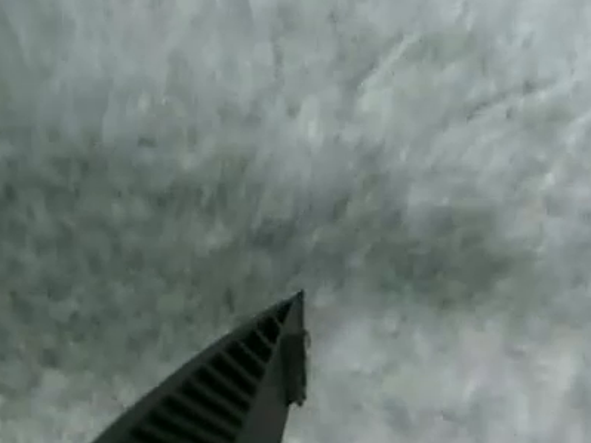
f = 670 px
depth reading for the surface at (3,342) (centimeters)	16.9
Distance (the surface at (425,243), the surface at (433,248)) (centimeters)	0.2
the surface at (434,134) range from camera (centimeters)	16.9
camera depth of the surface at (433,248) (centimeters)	16.5
